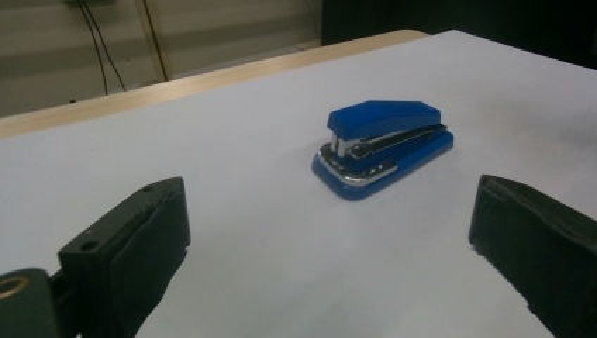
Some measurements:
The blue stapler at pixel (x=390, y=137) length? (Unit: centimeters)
11.7 centimeters
